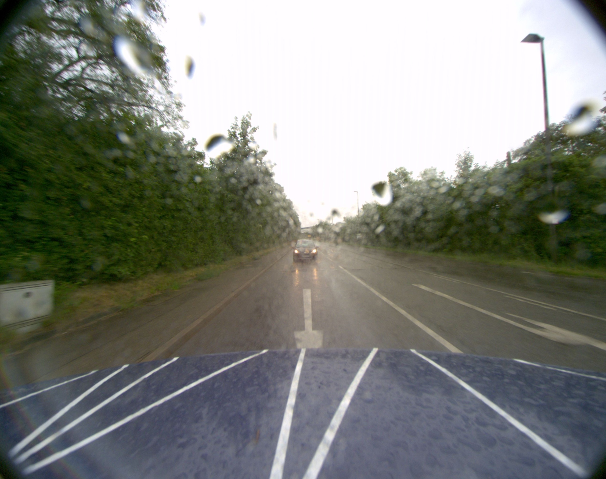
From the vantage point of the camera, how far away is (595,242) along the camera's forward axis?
334 inches

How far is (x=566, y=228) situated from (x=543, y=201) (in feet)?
5.17

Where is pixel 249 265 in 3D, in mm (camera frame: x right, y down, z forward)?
(-3653, 1563, 14223)

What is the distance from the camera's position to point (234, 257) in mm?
15948

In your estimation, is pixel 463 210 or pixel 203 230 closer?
pixel 203 230

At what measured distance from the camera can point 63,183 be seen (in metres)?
4.98

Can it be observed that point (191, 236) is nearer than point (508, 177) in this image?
Yes

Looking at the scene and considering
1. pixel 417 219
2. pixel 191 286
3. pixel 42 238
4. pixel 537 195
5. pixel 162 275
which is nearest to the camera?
pixel 42 238

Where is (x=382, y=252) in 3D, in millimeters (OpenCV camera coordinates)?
(7311, 994, 19823)

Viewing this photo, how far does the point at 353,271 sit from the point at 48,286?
9410 mm

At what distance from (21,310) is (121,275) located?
2.38 m

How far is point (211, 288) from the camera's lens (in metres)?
7.53

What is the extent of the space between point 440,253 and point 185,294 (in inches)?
636

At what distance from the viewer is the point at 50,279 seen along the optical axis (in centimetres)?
491

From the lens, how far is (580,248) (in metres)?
8.68

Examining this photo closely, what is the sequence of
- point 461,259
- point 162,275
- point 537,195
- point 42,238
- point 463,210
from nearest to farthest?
1. point 42,238
2. point 162,275
3. point 537,195
4. point 461,259
5. point 463,210

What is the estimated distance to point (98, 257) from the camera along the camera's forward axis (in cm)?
548

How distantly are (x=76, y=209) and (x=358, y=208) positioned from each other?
3813 cm

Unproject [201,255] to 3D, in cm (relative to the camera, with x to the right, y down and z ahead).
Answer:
(-455, 62, 943)

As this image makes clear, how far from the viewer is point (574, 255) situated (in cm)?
869

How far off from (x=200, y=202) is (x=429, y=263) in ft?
40.5

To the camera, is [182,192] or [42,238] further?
[182,192]

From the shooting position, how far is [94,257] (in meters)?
5.22
